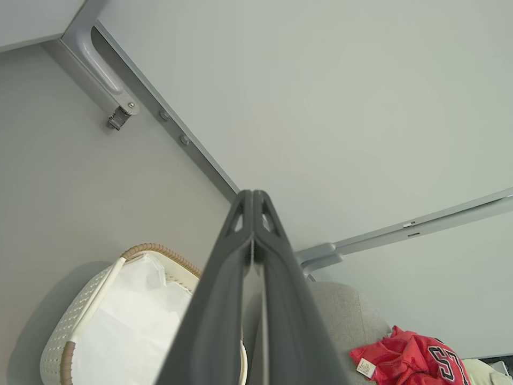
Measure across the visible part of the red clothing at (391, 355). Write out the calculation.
Physical size ≈ 21.3 cm
Endpoints: (350, 355), (456, 355)
Size in the image = 456 − 350 = 106 px
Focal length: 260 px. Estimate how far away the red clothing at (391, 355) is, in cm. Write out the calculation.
Distance from the camera = focal length × physical size / size in the image = 260 × 21.3 / 106 = 52.2 cm
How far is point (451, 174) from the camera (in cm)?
69.1
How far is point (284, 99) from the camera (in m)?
0.65
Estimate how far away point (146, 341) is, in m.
0.47
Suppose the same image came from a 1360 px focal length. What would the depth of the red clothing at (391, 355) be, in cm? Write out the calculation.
Distance from the camera = focal length × physical size / size in the image = 1360 × 21.3 / 106 = 273.3 cm
